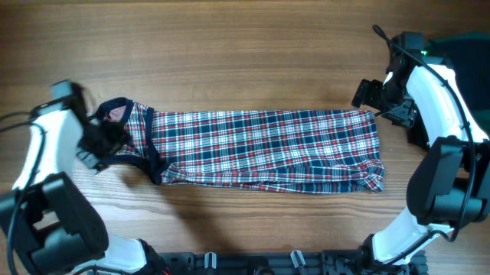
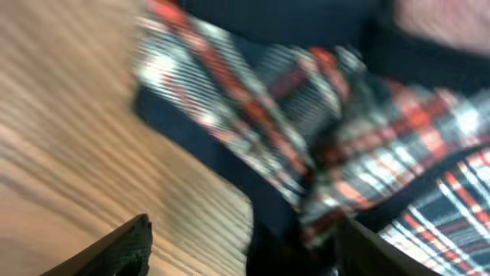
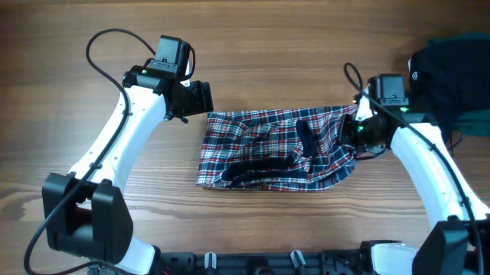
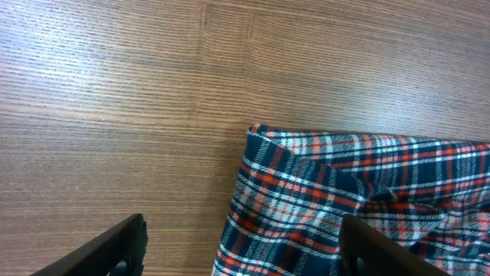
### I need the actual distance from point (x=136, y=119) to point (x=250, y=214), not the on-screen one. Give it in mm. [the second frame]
94

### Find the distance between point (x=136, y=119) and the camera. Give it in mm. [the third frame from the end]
129

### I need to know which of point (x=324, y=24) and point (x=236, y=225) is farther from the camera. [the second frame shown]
point (x=236, y=225)

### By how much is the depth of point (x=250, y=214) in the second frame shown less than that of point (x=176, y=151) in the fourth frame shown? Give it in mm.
33

